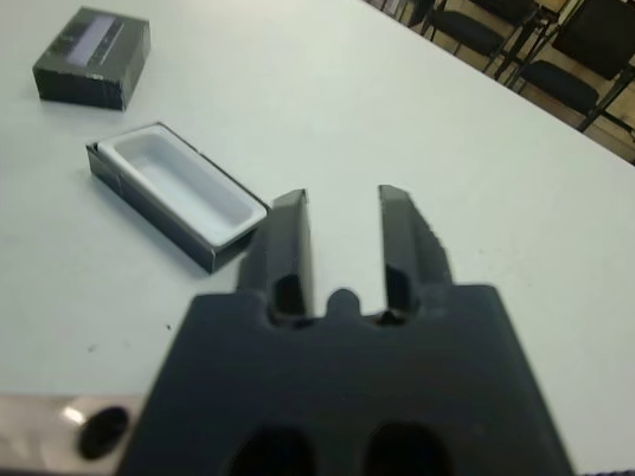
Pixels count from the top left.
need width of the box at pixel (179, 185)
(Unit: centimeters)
It's about 5.0 centimeters across.
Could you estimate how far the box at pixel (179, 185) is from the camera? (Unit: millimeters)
Looks like 227 millimeters.
